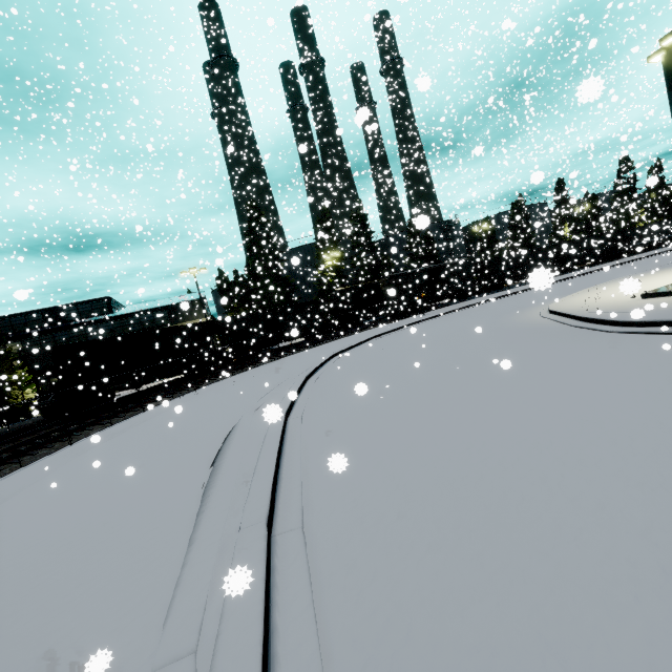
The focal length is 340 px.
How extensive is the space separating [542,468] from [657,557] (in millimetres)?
1528

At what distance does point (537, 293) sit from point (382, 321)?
14558 millimetres

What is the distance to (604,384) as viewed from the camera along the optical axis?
6371mm

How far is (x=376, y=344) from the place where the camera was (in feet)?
70.5

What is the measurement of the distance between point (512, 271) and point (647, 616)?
46445 mm

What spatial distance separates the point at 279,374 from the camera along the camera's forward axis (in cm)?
1697

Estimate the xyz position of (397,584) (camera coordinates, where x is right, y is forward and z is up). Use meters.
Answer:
(0.56, 3.06, -2.26)

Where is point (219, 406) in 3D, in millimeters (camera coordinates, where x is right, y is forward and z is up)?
(-4225, 12234, -2581)

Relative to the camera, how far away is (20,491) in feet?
28.1

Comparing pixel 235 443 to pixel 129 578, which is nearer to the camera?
pixel 129 578

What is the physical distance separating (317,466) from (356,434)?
4.37 ft

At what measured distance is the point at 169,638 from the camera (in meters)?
2.72

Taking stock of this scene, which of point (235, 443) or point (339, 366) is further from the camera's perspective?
point (339, 366)

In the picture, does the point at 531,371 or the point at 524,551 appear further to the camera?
the point at 531,371

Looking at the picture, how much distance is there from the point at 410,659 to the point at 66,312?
45.2 meters

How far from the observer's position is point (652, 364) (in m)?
6.77

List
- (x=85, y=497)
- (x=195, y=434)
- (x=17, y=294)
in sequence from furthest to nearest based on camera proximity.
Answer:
(x=195, y=434), (x=85, y=497), (x=17, y=294)

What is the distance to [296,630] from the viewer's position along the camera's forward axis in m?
2.77

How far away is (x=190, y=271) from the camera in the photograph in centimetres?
3256

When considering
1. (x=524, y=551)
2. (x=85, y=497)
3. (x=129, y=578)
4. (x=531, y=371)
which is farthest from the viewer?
(x=531, y=371)

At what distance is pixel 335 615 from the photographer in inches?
114

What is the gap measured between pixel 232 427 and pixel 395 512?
5907mm

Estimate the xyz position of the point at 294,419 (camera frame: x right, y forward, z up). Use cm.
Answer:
(-111, 898, -223)
